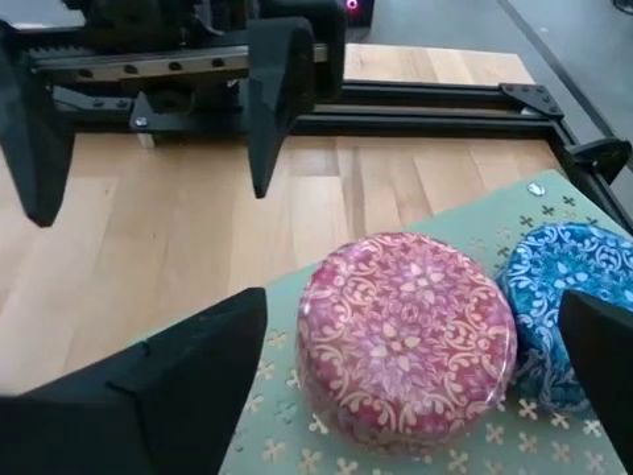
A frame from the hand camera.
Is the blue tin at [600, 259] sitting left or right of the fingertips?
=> right
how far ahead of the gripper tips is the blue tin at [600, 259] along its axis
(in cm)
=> 4.0 centimeters
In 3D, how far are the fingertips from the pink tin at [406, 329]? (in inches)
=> 0.4 inches
